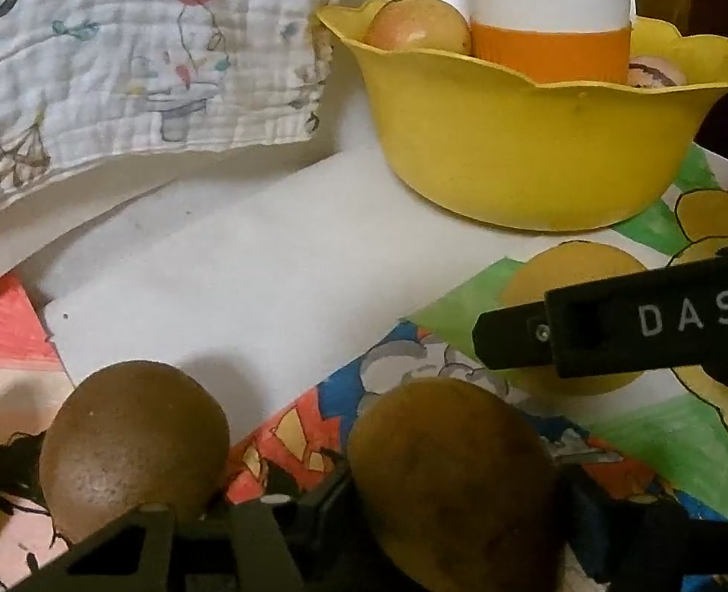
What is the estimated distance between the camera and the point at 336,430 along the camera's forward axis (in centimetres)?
18.9

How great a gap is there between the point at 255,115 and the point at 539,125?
14.2 cm

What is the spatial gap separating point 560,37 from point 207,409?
0.204 metres

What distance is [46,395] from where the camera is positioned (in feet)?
0.696

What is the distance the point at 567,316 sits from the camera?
0.105 m

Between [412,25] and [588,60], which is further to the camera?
[412,25]

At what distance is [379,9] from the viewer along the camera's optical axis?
10.78 inches

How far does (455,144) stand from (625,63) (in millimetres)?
98

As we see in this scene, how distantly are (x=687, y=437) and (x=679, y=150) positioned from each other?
13.7cm

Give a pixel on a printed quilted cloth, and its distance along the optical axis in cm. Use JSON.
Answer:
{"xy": [80, 10], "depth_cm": 18.4}

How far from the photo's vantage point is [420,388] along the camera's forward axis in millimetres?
138

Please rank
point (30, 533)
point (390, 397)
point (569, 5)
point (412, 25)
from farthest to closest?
point (412, 25) > point (569, 5) > point (30, 533) > point (390, 397)

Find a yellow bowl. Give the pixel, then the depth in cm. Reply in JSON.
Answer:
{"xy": [528, 152], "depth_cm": 21.2}

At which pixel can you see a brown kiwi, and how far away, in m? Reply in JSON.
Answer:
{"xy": [454, 481], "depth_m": 0.116}

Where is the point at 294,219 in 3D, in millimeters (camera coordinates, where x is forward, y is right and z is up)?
(293, -37, 41)

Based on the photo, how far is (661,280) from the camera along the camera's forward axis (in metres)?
0.090

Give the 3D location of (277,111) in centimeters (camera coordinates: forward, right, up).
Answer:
(27.9, -4.8, 9.7)

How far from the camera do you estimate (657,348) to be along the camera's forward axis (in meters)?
0.092

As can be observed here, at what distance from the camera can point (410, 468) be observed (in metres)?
0.122

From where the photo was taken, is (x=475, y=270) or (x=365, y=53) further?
(x=475, y=270)
